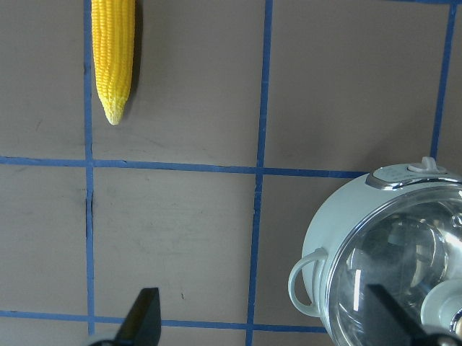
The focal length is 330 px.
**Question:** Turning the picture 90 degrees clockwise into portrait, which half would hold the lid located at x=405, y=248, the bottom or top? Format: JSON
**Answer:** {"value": "bottom"}

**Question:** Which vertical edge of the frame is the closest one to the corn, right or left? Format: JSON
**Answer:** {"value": "left"}

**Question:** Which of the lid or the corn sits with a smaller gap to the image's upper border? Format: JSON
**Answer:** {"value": "the corn"}

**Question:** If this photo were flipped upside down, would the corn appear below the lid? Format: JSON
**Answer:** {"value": "yes"}

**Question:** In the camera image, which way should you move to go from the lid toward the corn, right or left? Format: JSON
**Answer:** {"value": "left"}

